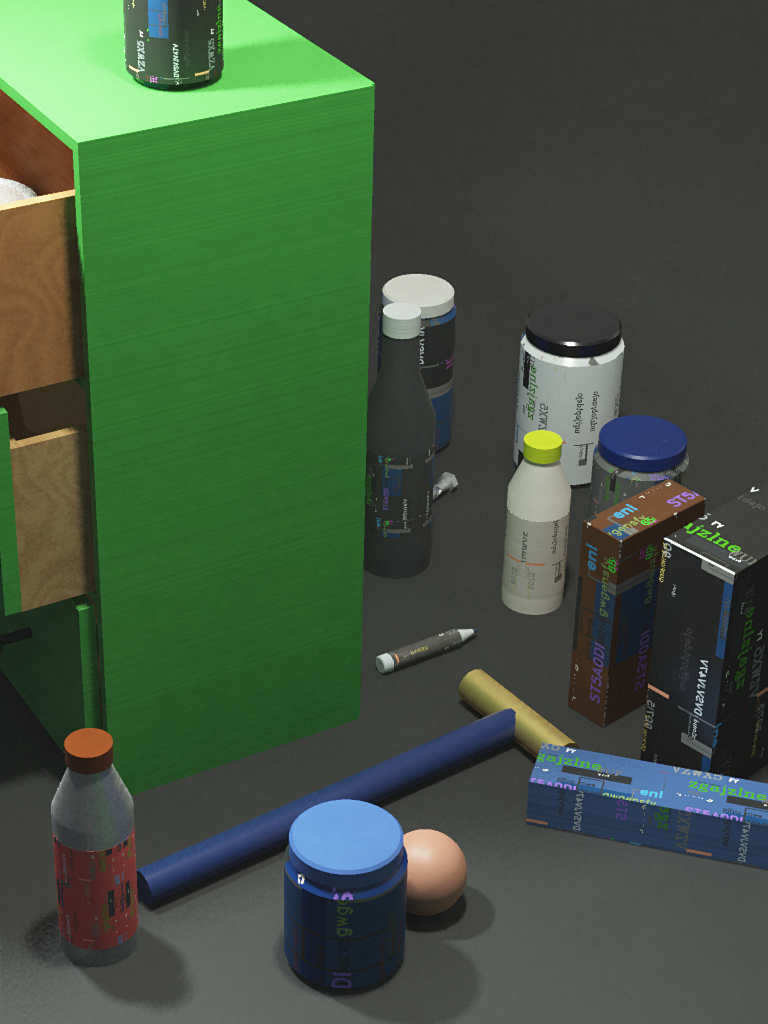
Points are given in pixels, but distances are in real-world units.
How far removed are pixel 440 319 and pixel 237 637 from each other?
47.3cm

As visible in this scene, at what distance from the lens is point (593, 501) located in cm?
188.3

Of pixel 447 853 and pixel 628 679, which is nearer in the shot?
pixel 447 853

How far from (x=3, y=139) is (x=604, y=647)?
22.79 inches

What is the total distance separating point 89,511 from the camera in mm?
1487

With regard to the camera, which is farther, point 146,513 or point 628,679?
point 628,679

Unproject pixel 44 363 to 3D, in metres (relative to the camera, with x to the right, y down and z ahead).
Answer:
(-0.213, -0.093, 1.414)

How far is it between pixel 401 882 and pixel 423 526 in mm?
473

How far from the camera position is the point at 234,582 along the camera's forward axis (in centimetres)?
156.3

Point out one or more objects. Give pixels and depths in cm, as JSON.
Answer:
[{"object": "bottle", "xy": [536, 528], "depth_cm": 177.1}, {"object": "bolt", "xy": [444, 484], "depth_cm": 196.1}]

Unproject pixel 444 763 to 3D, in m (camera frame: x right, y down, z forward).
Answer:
(0.044, 0.181, 1.622)

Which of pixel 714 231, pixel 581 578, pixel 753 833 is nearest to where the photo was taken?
pixel 753 833

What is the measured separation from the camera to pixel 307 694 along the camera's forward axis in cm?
165.1

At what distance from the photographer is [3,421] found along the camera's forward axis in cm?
141.6

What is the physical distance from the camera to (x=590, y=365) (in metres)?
1.916

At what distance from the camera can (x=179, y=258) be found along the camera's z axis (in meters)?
1.412

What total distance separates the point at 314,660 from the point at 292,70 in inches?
17.17

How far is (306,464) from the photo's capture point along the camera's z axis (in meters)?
1.546
